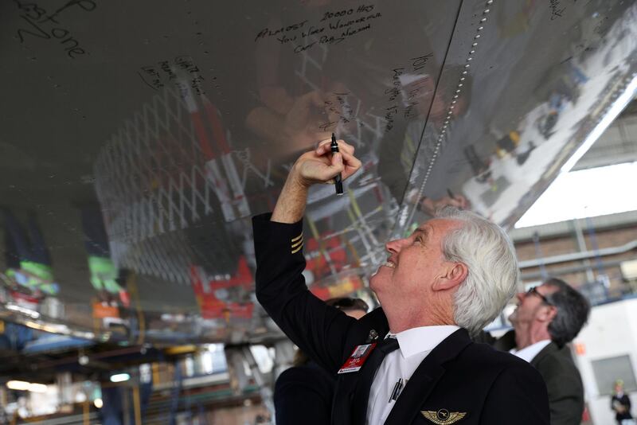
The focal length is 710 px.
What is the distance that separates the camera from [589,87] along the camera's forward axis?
3467mm

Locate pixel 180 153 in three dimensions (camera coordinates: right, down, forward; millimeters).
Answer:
(-613, -263, 3166)

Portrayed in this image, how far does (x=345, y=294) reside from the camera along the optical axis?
8.19m

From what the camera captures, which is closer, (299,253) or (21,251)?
(299,253)

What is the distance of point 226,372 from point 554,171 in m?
28.6

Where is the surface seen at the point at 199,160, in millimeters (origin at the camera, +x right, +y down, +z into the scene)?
(-545, -239, 3271)

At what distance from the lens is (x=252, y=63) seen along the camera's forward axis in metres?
2.42

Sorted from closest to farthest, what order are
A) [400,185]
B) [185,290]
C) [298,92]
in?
[298,92] → [400,185] → [185,290]

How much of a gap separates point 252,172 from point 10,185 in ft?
3.72

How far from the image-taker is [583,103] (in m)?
3.68

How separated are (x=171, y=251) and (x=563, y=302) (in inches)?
99.5

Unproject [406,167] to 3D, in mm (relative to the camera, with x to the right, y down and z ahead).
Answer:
(488, -250, 3961)

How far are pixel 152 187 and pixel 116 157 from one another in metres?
0.45

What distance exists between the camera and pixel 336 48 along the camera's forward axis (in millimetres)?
2449

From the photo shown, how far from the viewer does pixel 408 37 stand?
247 centimetres

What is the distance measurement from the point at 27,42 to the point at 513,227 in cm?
486

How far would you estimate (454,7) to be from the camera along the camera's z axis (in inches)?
93.4

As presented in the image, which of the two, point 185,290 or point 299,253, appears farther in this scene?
point 185,290

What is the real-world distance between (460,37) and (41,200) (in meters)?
2.23

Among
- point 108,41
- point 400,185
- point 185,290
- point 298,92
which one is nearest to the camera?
point 108,41

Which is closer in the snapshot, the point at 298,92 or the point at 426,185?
the point at 298,92

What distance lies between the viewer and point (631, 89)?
3.61m

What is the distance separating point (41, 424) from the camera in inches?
1176
